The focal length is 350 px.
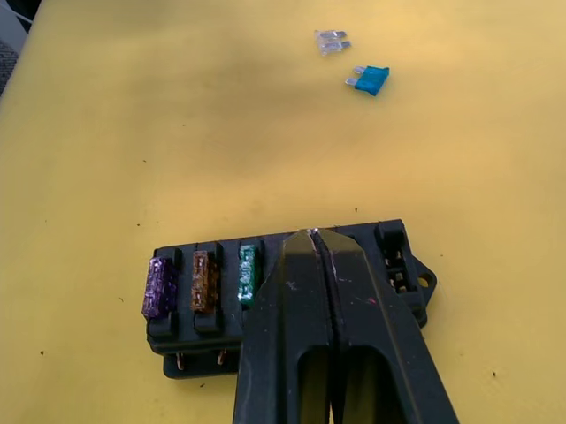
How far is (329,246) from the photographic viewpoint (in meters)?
0.080

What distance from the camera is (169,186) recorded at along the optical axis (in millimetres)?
166

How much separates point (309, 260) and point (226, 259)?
5.6cm

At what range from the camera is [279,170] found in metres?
0.163

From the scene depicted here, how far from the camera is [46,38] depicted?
238mm

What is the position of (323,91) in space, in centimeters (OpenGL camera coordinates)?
(2.1, 6.1, -18.2)

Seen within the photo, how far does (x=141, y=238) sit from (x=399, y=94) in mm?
142

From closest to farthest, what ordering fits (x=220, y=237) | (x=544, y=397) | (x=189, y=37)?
1. (x=544, y=397)
2. (x=220, y=237)
3. (x=189, y=37)

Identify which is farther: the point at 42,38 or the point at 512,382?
the point at 42,38

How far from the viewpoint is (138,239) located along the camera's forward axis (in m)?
0.154

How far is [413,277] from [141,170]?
13.3 centimetres

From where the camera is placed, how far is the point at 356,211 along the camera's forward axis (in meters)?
0.148

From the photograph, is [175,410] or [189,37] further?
[189,37]

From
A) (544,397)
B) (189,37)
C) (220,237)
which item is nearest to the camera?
(544,397)

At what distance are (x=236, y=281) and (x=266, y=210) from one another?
4.4 cm

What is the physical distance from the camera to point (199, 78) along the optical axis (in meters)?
0.198

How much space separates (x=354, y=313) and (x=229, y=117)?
142 mm

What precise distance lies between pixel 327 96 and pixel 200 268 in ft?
0.371

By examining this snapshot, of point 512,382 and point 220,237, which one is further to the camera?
point 220,237

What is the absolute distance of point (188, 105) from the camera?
0.619 feet

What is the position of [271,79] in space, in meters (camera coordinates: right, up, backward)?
(-0.007, 0.071, -0.191)

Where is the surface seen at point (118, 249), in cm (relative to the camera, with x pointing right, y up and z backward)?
(-7.3, -1.8, -15.2)

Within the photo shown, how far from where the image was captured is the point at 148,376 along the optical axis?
12.6 centimetres
